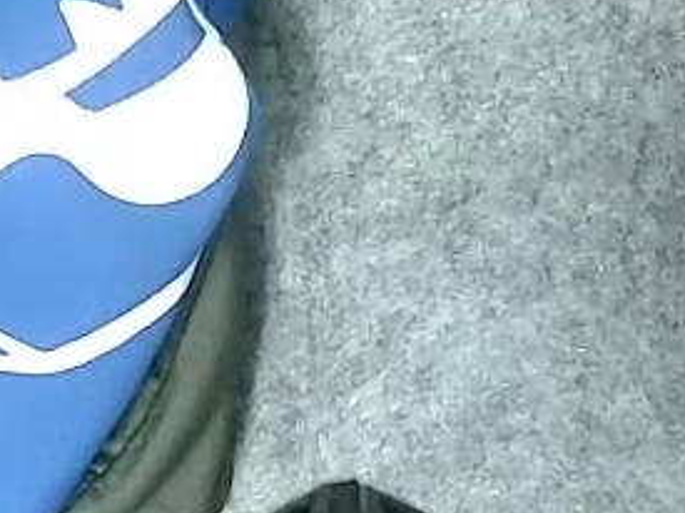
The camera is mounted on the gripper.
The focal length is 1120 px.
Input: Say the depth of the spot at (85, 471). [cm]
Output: 23.7
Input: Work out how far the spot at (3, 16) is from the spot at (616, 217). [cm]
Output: 13.0
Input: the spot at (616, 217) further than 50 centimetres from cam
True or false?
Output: False
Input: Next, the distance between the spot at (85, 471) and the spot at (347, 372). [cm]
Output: 6.0
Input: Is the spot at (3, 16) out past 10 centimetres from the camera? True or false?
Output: True
